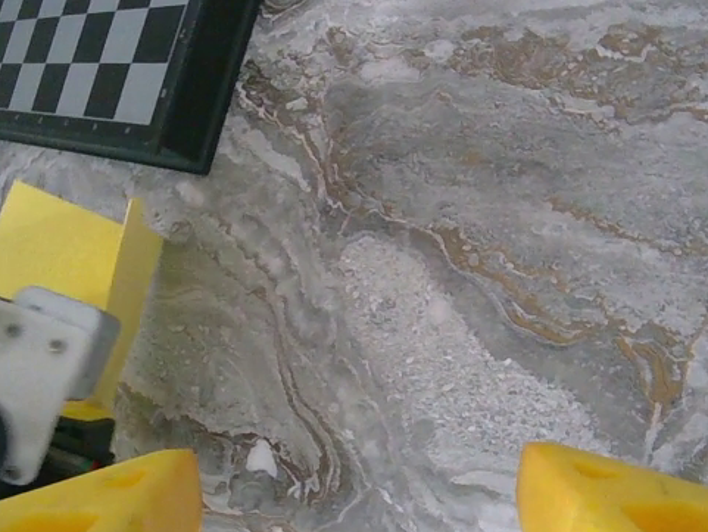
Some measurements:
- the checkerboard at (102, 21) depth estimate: 16.2 inches.
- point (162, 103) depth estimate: 13.8 inches.
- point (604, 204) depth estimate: 9.4 inches.
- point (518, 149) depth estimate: 10.4 inches.
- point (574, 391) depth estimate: 9.1 inches.
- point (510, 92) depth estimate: 10.7 inches.
